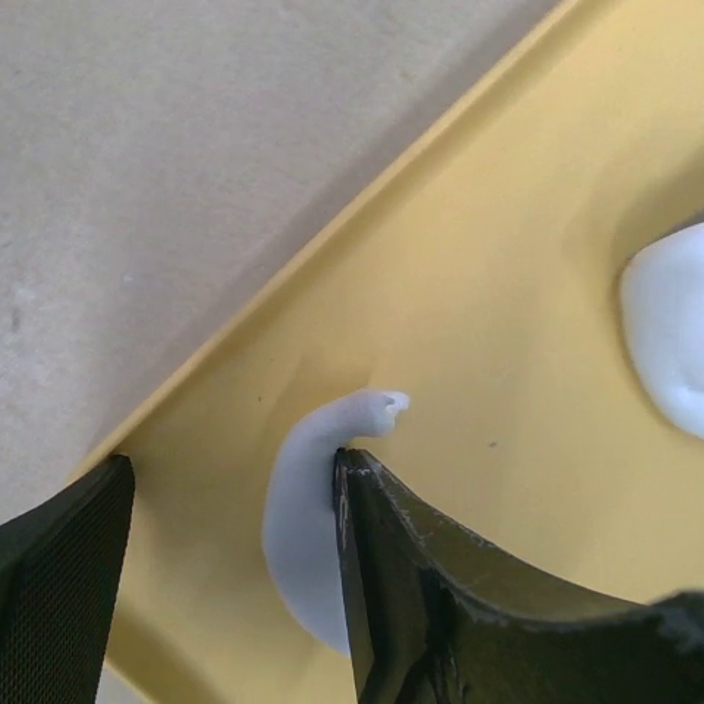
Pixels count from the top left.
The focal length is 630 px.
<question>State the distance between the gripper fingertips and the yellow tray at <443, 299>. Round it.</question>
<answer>Distance is 6 centimeters.</answer>
